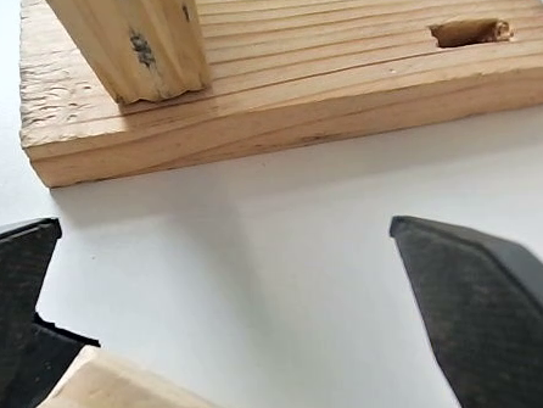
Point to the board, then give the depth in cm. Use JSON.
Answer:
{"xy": [307, 73], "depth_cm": 14.3}

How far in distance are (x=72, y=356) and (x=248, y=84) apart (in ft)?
0.36

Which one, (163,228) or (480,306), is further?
(163,228)

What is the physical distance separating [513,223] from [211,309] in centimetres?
12.3

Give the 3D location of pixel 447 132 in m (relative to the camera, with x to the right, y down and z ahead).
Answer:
(0.078, -0.032, 0.173)

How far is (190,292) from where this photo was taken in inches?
4.91

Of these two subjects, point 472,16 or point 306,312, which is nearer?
point 306,312

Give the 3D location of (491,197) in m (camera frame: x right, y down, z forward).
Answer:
(0.089, -0.002, 0.160)

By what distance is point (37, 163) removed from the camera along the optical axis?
122 millimetres

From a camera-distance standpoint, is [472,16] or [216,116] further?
[472,16]

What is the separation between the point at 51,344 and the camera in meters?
0.11

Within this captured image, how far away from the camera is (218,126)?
0.442 feet

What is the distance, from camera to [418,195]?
15.5cm

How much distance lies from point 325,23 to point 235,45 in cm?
4.1

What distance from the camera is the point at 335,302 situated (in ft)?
0.43

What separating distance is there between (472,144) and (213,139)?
0.377ft

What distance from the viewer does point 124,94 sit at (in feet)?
0.41

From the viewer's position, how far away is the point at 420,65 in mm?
153
